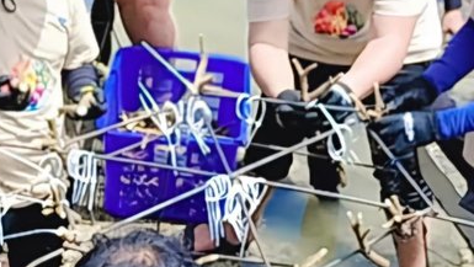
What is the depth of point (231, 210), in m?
3.920
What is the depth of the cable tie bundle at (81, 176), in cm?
387.3
